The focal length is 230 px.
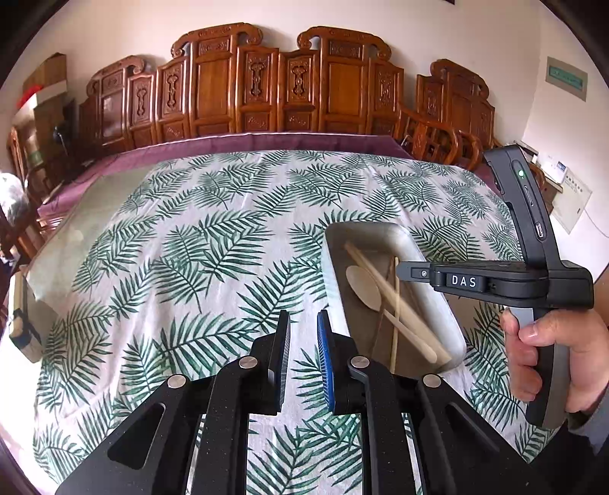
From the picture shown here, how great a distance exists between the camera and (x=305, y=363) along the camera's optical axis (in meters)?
0.224

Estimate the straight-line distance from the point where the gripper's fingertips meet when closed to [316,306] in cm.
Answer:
14.4

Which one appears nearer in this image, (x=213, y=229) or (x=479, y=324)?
(x=479, y=324)

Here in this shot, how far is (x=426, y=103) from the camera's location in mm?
1033

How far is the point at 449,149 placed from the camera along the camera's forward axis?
0.748 m

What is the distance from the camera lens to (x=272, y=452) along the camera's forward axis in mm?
157

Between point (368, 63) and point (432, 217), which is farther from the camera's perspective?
point (368, 63)

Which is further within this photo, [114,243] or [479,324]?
[114,243]

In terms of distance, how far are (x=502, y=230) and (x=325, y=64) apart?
1.133 metres

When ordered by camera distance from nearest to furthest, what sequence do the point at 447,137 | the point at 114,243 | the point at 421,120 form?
the point at 114,243, the point at 447,137, the point at 421,120

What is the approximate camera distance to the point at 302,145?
93.9 centimetres

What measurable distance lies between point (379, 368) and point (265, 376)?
0.041 meters

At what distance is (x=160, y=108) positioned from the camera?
0.931 metres

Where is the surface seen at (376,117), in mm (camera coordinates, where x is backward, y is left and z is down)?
(-1085, -401, -790)

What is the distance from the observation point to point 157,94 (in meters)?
0.879

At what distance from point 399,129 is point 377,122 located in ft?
0.439

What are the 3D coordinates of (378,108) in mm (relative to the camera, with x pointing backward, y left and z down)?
(-1055, -413, -836)

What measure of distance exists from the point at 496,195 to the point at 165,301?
0.936 m

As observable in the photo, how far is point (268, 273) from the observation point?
30.3 cm

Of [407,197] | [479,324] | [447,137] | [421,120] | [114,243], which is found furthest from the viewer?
[421,120]

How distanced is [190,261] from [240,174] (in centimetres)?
27.0

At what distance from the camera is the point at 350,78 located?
96.0cm

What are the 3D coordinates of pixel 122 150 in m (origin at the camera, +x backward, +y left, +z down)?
(-1.002, 1.121, -0.670)

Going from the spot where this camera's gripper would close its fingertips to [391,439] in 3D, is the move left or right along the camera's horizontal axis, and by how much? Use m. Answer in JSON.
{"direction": "right", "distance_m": 0.023}

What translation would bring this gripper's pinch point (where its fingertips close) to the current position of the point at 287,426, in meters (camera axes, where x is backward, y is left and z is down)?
(-0.046, 0.015, 0.120)

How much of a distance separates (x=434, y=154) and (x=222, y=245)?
94.6cm

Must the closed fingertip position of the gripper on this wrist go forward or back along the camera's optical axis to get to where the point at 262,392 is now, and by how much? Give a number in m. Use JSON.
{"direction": "back", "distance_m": 0.059}
